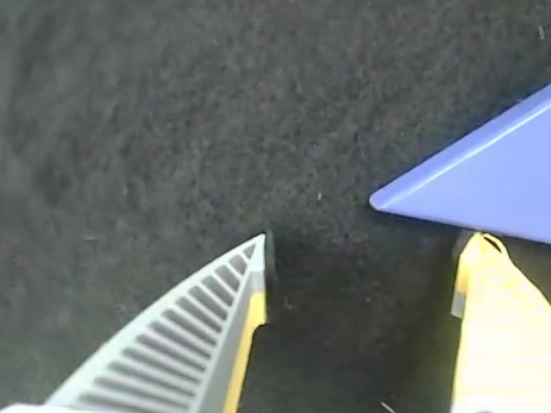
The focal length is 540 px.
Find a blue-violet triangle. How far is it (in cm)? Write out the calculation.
Position in the image: (520, 176)
Endpoints: (509, 234), (536, 92)
Span in the image = sqrt((536 - 509)**2 + (234 - 92)**2) = 145 px
True span ~ 3.2 cm
Distance from the camera = focal length * true span / span in the image = 540 * 3.2 / 145 = 11.9 cm
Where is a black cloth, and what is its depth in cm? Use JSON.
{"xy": [111, 33], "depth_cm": 10.8}
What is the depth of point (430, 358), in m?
0.13
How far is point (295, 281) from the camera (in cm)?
12.5
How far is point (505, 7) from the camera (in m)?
0.11
